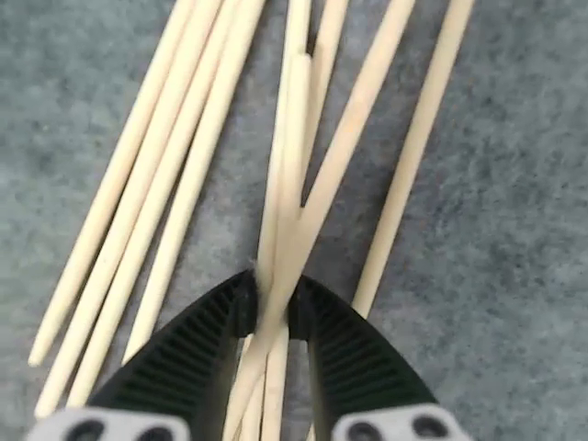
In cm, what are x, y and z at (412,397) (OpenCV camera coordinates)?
(2.4, 3.6, 8.3)

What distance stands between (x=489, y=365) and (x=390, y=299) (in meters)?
0.04

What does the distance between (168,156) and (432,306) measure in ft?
0.32

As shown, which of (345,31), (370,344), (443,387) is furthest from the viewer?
(443,387)

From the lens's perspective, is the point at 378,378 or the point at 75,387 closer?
the point at 378,378

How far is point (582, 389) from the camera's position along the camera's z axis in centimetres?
15.2

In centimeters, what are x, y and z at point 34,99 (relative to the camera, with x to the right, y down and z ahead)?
(-7.3, -3.4, 12.0)

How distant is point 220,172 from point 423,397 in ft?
0.27

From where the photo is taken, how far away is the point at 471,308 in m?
0.14

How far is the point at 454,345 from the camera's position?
145 millimetres

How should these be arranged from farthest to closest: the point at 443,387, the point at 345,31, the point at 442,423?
the point at 443,387 > the point at 345,31 > the point at 442,423

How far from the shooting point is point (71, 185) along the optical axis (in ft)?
0.41

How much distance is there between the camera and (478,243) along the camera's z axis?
13.6 cm

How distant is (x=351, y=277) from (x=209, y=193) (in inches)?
2.08

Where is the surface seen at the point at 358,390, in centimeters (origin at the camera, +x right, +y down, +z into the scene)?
(1.4, 3.5, 8.5)

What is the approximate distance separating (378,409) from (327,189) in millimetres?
61

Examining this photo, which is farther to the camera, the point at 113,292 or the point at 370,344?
the point at 113,292

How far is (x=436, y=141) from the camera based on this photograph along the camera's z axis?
12.8 cm

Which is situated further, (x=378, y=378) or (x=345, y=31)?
(x=345, y=31)

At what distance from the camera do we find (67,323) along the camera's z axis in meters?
0.14

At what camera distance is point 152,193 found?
0.12 m

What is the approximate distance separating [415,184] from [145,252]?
0.09 m

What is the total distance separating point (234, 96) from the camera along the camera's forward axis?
0.12 meters
